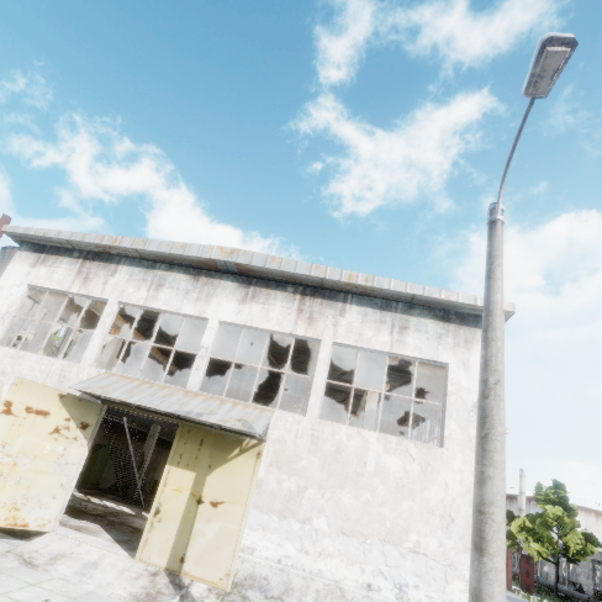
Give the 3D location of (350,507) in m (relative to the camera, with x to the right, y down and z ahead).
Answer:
(1.37, 5.87, 11.14)

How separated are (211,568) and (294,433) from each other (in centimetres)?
425

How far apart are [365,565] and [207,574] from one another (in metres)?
4.29

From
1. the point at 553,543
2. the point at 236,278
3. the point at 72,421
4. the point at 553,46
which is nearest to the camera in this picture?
the point at 553,46

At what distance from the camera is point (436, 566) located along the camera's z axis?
1047 centimetres

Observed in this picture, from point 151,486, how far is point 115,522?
725 inches

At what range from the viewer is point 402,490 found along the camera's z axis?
1131cm

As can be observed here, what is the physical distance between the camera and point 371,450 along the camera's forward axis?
38.7 feet

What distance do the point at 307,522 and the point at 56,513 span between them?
7540 mm

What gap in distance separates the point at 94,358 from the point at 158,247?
4.70 meters

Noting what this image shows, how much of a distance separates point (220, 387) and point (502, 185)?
104ft

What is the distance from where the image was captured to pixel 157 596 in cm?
931

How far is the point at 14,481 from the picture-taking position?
10524 millimetres

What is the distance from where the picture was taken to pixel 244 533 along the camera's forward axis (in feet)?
35.9

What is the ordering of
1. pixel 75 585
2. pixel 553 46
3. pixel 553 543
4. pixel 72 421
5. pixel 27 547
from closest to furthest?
pixel 553 46, pixel 75 585, pixel 27 547, pixel 72 421, pixel 553 543

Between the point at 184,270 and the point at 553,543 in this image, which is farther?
the point at 553,543

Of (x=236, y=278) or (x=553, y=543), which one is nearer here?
(x=236, y=278)

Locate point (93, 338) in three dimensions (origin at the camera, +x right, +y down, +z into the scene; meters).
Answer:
(-7.61, 1.41, 13.86)

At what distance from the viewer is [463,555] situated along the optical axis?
34.7ft

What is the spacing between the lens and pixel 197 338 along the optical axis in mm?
23573

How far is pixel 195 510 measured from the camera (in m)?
11.2

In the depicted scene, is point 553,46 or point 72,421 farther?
point 72,421

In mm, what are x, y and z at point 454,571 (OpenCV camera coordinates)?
(3945, 7064, 10411)
